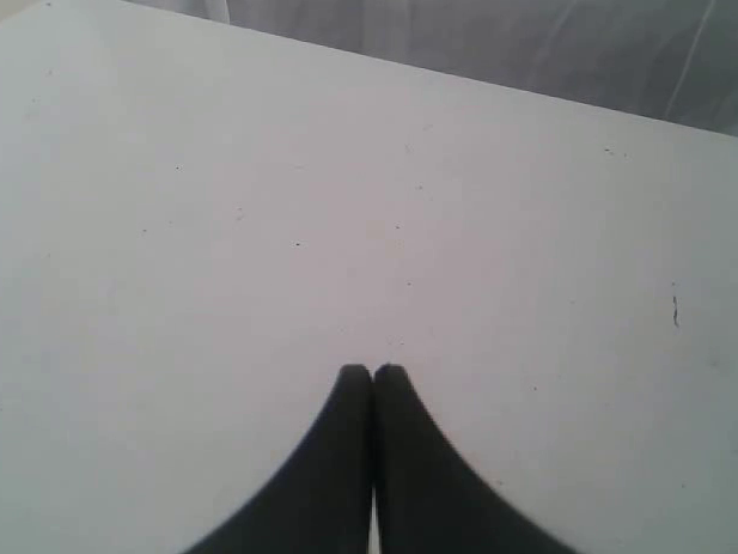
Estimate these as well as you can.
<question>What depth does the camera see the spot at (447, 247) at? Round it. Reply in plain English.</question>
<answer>The depth is 0.46 m.</answer>
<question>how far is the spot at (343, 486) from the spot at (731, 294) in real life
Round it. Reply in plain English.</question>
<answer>They're about 0.45 m apart.</answer>
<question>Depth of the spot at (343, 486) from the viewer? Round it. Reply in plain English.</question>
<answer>Roughly 0.08 m.</answer>
